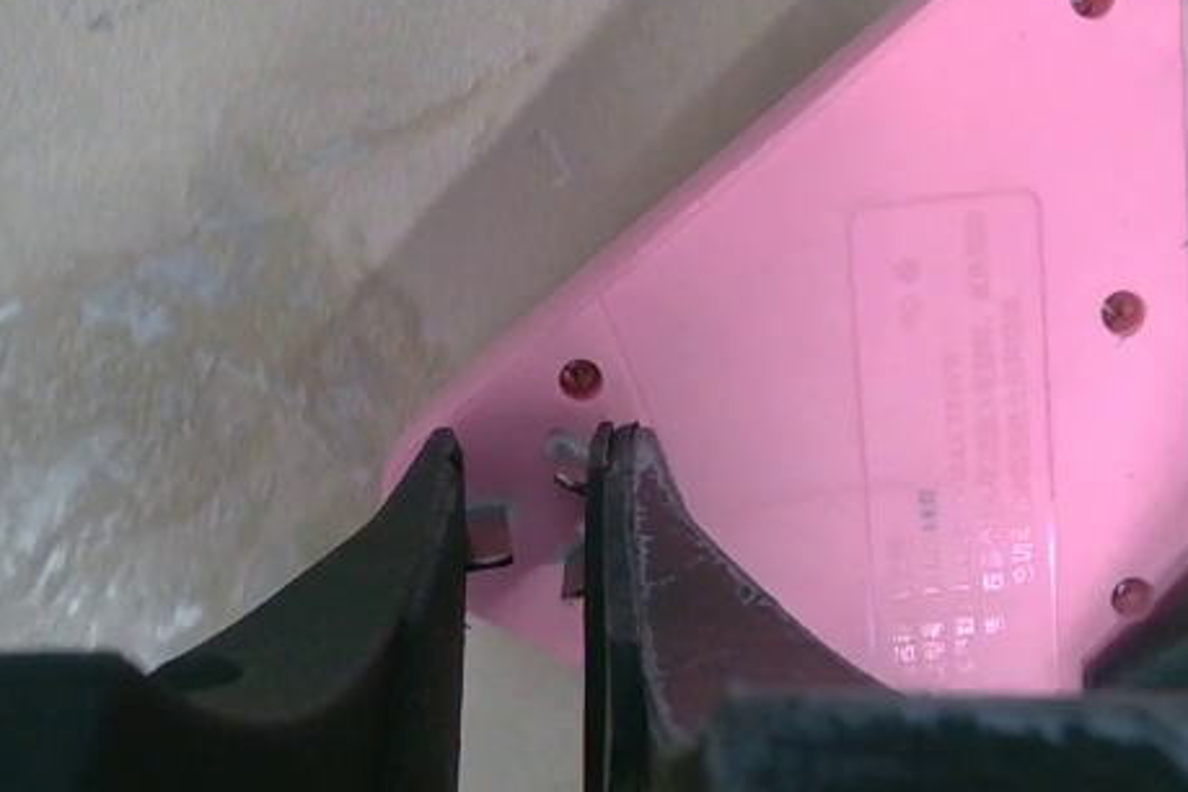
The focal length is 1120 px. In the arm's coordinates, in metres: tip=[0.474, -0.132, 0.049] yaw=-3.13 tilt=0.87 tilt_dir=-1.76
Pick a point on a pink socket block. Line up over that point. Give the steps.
Pink socket block: pixel (889, 317)
Where the gripper would land: (505, 407)
Offset right in the picture ≈ 0.047 m
Offset up in the picture ≈ 0.017 m
Picture right, in the arm's axes = (cos(yaw), sin(yaw)) = (cos(-3.13), sin(-3.13)) = (-1.000, -0.012)
Picture up, in the arm's axes = (-sin(yaw), cos(yaw)) = (0.012, -1.000)
Move = offset right · picture right + offset up · picture up = 0.047 · (-1.000, -0.012) + 0.017 · (0.012, -1.000) = (-0.047, -0.018) m
Target = tip + move = (0.474, -0.132) + (-0.047, -0.018) = (0.427, -0.150) m
Distance to move = √((-0.047)² + (-0.018)²) = 0.050 m
Lined up before moving (within 0.02 m)? 0.050 ≥ 0.02, so no
